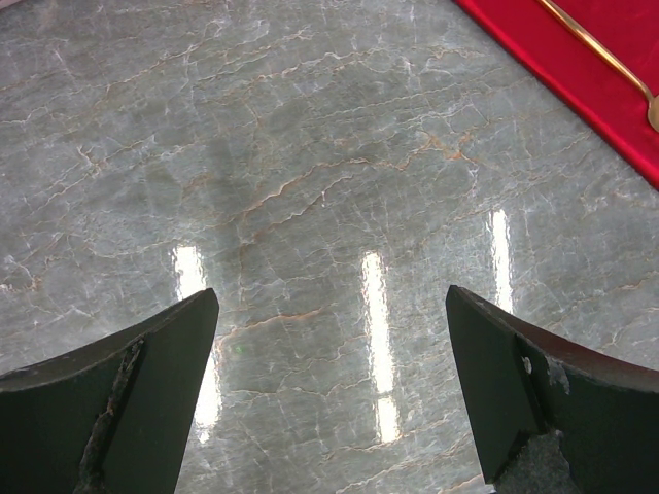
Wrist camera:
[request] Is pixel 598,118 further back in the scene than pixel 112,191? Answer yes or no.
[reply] yes
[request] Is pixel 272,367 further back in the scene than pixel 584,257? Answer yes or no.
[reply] no
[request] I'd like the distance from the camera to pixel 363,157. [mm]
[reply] 317
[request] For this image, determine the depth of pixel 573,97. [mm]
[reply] 346
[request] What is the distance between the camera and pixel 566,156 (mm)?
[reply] 355
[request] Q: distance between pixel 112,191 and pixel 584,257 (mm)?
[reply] 393
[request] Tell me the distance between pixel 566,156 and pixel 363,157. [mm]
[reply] 187
